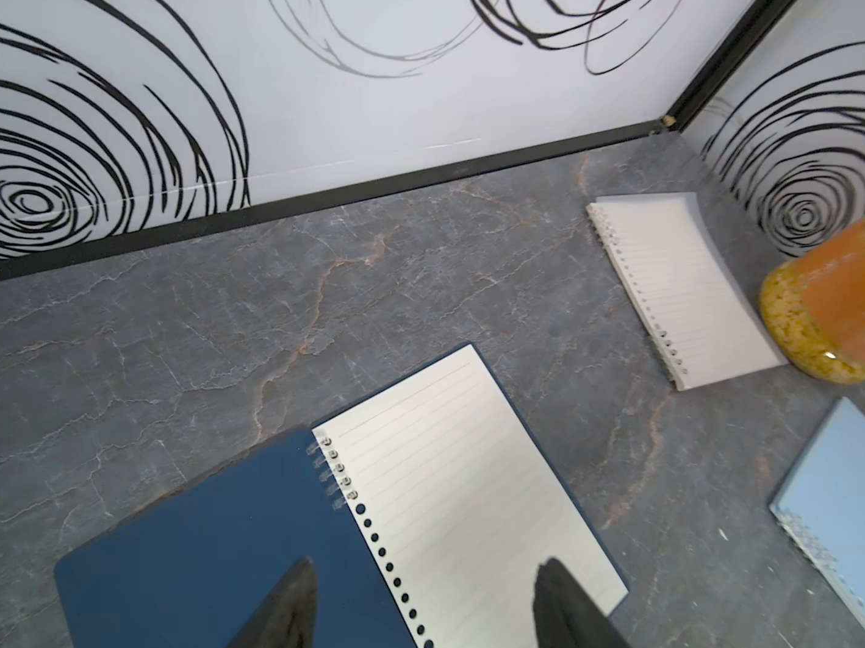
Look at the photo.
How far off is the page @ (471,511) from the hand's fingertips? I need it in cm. 20.7 cm
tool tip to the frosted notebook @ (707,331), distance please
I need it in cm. 43.9 cm
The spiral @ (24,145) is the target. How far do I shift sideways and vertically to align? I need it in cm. left by 25.9 cm, up by 7.4 cm
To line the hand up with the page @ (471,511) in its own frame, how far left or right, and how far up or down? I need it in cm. right by 3.0 cm, down by 14.5 cm
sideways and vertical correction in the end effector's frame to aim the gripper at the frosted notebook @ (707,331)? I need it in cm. right by 28.8 cm, down by 9.6 cm
